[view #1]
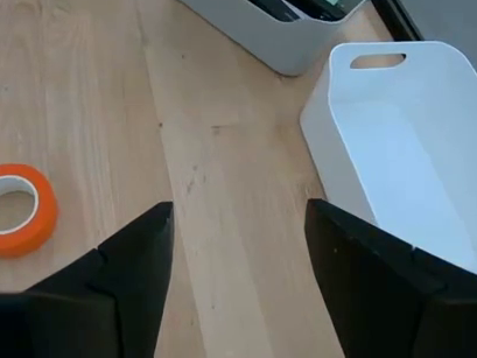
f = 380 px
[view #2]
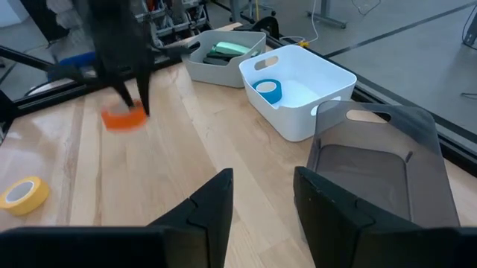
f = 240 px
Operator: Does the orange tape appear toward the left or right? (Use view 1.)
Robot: left
